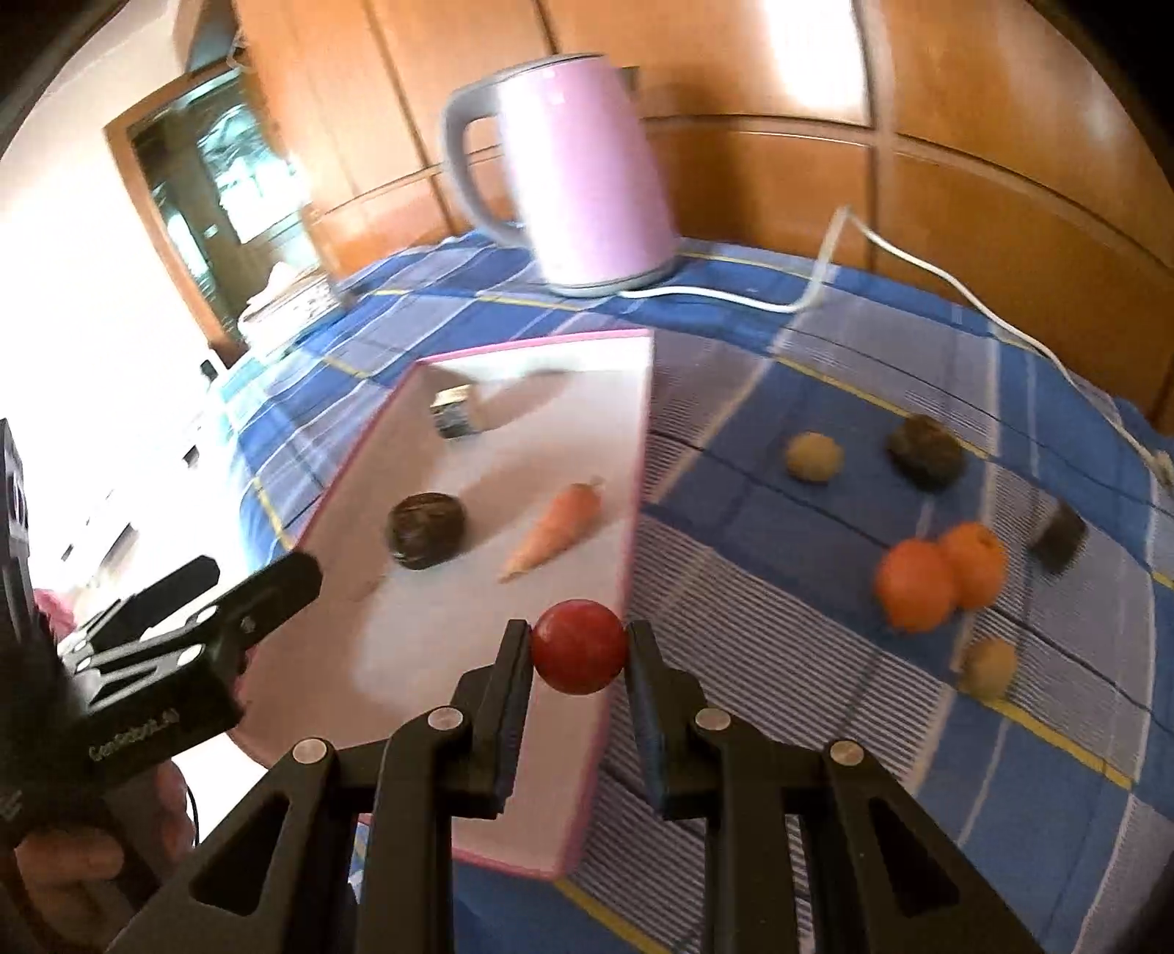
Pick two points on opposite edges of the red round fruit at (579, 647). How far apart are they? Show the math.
Actual size ~ 2.5 cm
Opposite edges: (579, 599), (579, 696)
Size in pixels = 696 - 599 = 97 px
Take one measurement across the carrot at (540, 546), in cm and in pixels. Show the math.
Actual size ~ 6.3 cm
Opposite edges: (506, 581), (599, 488)
Size in pixels = sqrt((599 - 506)**2 + (581 - 488)**2) = 132 px
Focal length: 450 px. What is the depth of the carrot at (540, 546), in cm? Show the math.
Depth = focal length * actual size / size in pixels = 450 * 6.3 / 132 = 21.5 cm
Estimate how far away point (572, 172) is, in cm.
30.5
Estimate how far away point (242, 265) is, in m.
2.696
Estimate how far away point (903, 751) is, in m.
0.124
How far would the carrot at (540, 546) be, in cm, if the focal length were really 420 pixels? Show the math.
Depth = focal length * actual size / size in pixels = 420 * 6.3 / 132 = 20.0 cm
